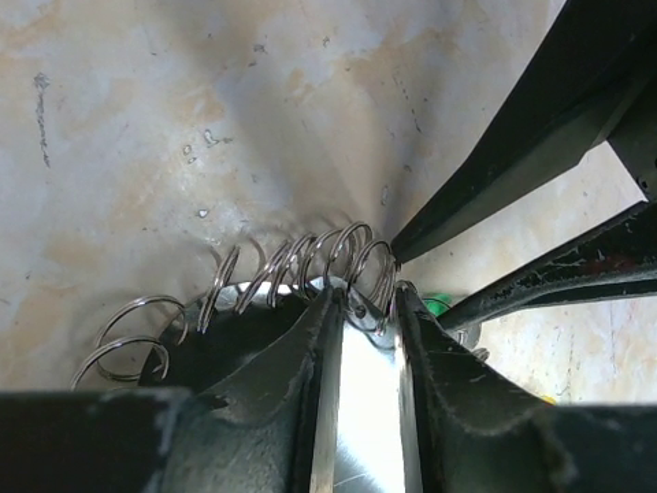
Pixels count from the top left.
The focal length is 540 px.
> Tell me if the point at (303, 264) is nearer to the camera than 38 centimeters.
yes
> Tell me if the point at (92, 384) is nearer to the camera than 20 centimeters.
yes
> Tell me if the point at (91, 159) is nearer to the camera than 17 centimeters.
yes
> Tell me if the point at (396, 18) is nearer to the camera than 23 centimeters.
yes
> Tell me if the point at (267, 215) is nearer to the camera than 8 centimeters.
no
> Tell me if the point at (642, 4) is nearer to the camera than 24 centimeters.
yes
